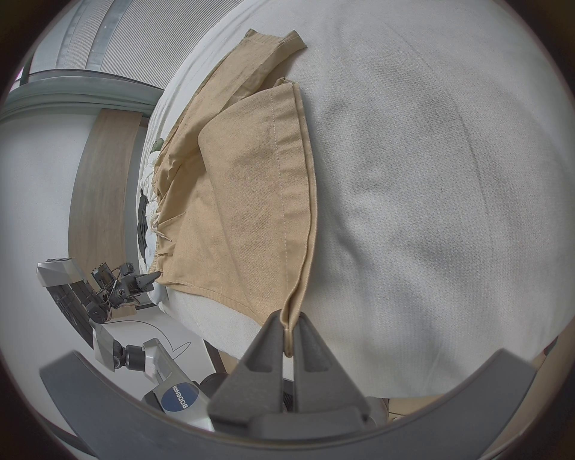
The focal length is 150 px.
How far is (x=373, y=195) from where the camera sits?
0.311ft

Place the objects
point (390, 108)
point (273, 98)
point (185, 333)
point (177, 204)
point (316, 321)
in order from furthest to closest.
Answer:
point (185, 333)
point (177, 204)
point (316, 321)
point (273, 98)
point (390, 108)

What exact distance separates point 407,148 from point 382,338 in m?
0.137

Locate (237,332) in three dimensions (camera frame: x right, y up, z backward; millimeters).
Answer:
(-70, -147, -193)

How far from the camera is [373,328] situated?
0.095 meters

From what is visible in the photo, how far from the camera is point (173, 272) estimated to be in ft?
0.890

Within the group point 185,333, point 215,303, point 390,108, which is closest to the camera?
point 390,108

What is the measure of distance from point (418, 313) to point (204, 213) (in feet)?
0.843

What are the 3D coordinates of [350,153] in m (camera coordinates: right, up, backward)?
(0.047, 0.057, -0.100)

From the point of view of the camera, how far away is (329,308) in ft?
0.383

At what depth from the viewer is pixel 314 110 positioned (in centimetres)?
11.1

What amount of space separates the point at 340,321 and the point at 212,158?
18.7 cm

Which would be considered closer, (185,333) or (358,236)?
(358,236)

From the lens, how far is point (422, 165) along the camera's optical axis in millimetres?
74

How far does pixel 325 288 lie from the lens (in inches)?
4.67

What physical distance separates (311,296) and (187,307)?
33.8 cm

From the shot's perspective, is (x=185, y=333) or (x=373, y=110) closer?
(x=373, y=110)

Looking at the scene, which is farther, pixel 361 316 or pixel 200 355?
pixel 200 355

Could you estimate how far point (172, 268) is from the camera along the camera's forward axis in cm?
27.3

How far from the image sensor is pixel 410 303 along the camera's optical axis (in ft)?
0.265

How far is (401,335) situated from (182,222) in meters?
0.351

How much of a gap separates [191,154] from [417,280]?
0.304 meters

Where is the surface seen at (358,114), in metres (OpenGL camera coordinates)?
(0.055, 0.087, -0.093)
